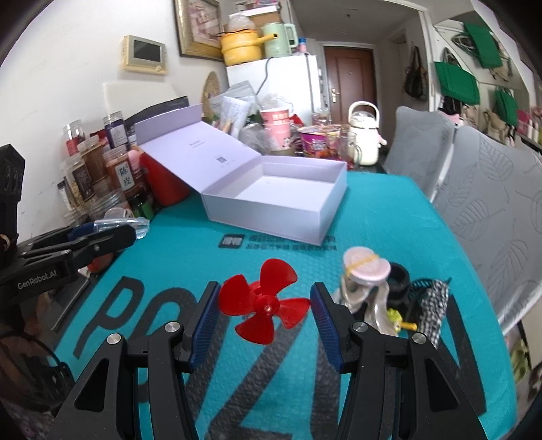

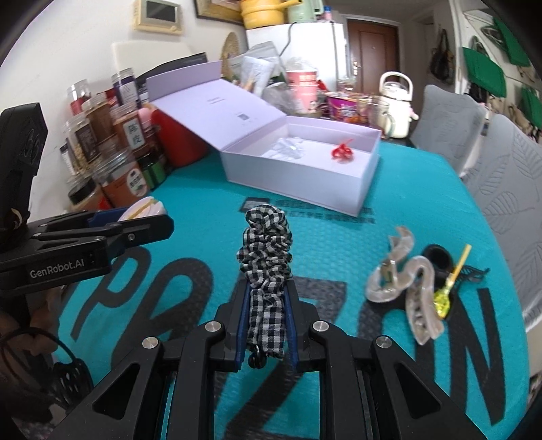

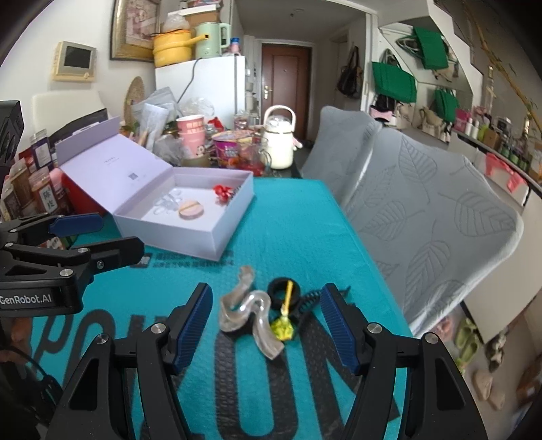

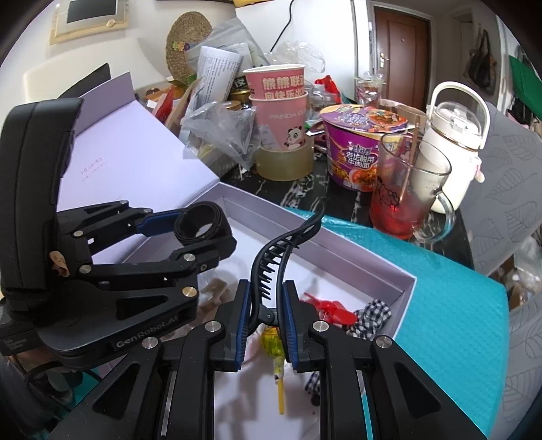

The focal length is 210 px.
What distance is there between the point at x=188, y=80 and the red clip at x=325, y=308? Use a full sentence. The point at x=188, y=80 and the red clip at x=325, y=308 are 548 mm apart.
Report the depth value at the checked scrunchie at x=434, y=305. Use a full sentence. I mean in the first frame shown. The checked scrunchie at x=434, y=305 lies at roughly 161 mm from the camera.
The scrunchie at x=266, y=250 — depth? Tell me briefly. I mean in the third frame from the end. The camera depth at the scrunchie at x=266, y=250 is 121 mm.
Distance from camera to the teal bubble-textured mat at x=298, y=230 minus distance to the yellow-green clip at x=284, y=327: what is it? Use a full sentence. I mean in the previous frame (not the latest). Taking the yellow-green clip at x=284, y=327 as the reference, the teal bubble-textured mat at x=298, y=230 is farther away by 170 mm.
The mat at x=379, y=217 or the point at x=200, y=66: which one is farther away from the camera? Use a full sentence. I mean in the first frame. Between the point at x=200, y=66 and the mat at x=379, y=217, the one that lies farther from the camera is the point at x=200, y=66.
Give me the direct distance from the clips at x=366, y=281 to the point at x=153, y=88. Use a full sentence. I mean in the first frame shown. The clips at x=366, y=281 and the point at x=153, y=88 are 875 mm apart.
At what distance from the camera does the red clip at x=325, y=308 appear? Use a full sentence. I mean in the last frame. The red clip at x=325, y=308 has a depth from the camera of 146 mm.
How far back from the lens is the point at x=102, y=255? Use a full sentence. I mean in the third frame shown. Looking through the camera, the point at x=102, y=255 is about 92 mm away.
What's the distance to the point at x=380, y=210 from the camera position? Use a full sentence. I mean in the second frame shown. The camera is separated from the point at x=380, y=210 by 257 mm.
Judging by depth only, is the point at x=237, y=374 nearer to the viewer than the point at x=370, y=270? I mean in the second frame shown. Yes.
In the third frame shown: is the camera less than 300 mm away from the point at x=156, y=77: No.
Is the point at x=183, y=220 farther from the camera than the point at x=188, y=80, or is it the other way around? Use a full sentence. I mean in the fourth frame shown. Out of the point at x=183, y=220 and the point at x=188, y=80, the one further from the camera is the point at x=188, y=80.
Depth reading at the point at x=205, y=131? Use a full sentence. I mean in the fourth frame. In camera coordinates, the point at x=205, y=131 has a depth of 221 mm.
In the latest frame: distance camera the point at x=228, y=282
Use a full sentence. Judging by eye, the point at x=228, y=282 is 206 mm from the camera.
